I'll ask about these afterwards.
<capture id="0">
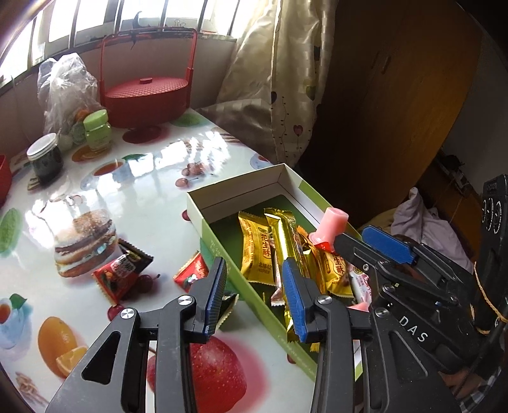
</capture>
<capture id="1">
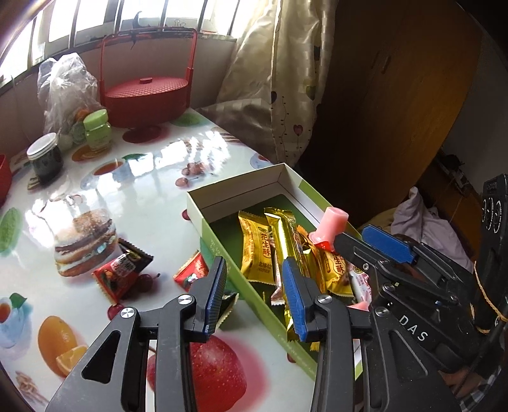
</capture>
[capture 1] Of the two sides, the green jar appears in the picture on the left.
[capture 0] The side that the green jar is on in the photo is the left.
